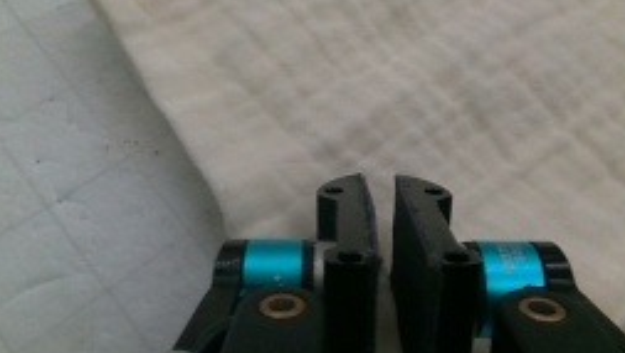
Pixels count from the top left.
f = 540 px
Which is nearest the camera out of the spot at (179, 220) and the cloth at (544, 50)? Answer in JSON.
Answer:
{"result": "spot at (179, 220)"}
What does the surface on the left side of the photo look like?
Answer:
It is a pale grey surface marked with thin lines.
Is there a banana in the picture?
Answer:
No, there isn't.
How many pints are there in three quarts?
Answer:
Six pints
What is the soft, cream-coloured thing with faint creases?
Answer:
It looks like a piece of cloth.
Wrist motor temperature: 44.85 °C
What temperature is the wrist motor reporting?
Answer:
The wrist motor is reporting 44.85 °C.
